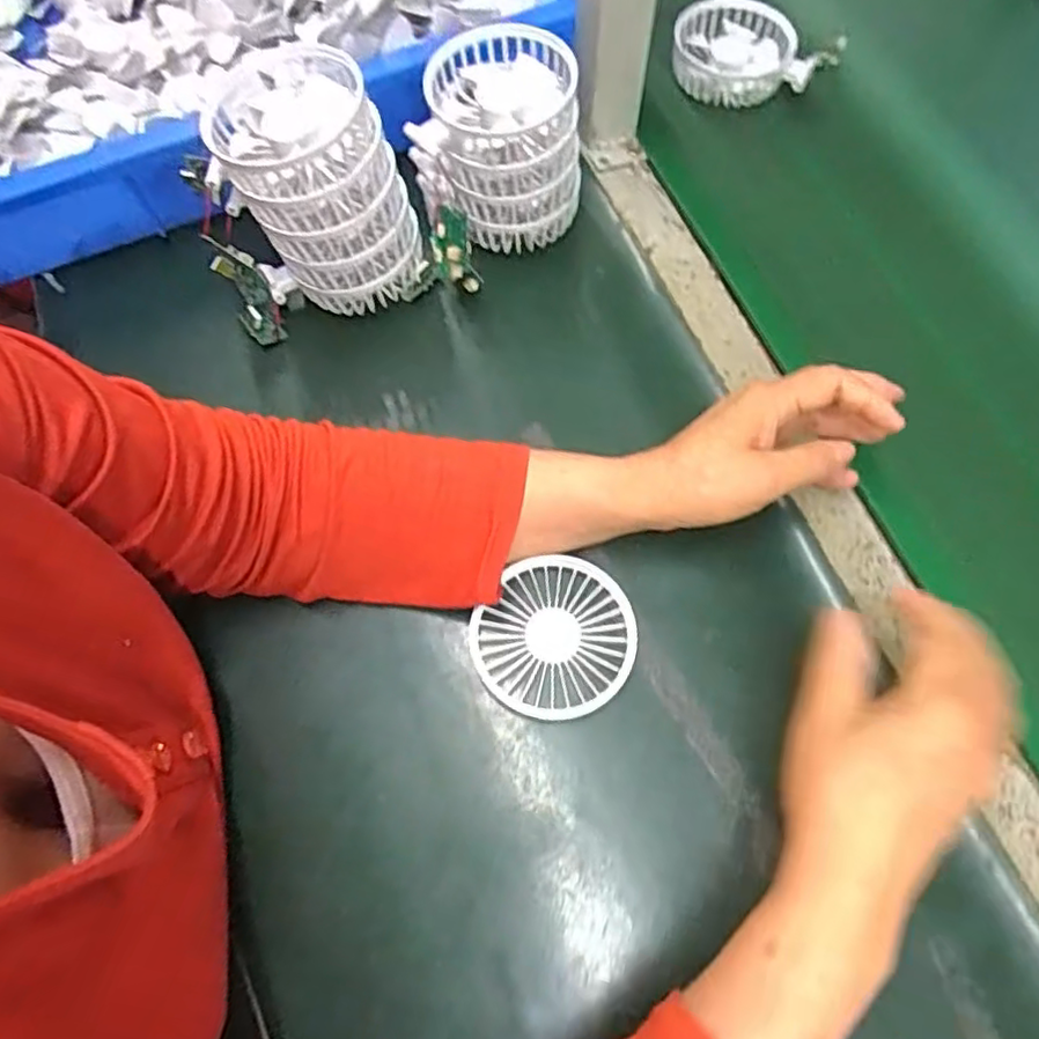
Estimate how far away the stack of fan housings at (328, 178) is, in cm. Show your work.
Endpoints: (257, 50), (355, 316)
True size ~ 17.9 cm
Size in pixels = sqrt((355 - 257)**2 + (316 - 50)**2) = 283 px
Focal length ~ 720 px
Distance from the camera = focal length * true size / size in pixels = 720 * 17.9 / 283 = 45.5 cm
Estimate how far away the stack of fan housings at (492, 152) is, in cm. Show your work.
Endpoints: (496, 23), (496, 253)
True size ~ 15.6 cm
Size in pixels = 253 - 23 = 230 px
Distance from the camera = focal length * true size / size in pixels = 720 * 15.6 / 230 = 48.8 cm
